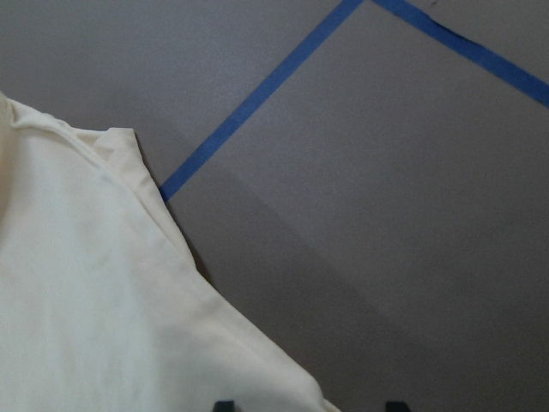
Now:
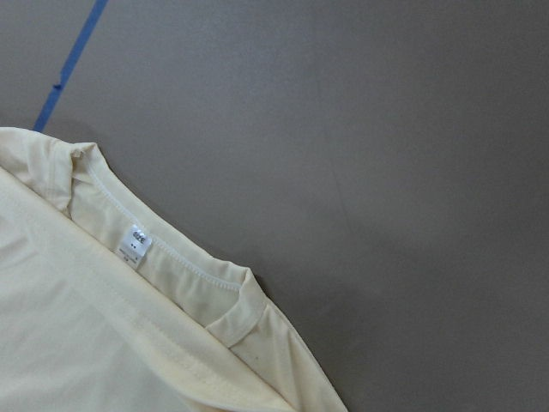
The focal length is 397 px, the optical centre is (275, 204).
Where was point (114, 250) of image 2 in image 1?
out of view
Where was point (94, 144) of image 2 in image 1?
out of view
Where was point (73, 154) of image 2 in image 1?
out of view
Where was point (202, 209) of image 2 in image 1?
out of view
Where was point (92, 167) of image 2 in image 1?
out of view
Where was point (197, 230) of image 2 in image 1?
out of view
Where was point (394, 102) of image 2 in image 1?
out of view
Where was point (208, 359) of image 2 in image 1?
out of view
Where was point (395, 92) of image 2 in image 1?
out of view
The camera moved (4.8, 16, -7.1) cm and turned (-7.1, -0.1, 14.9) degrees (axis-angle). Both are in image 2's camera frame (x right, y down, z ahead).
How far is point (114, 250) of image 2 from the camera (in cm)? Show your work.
Same point in image 1: out of view, so can't triangulate
Depth by eye ≈ 26.9 cm
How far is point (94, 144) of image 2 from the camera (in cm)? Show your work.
Same point in image 1: out of view, so can't triangulate
Depth by eye ≈ 28.1 cm
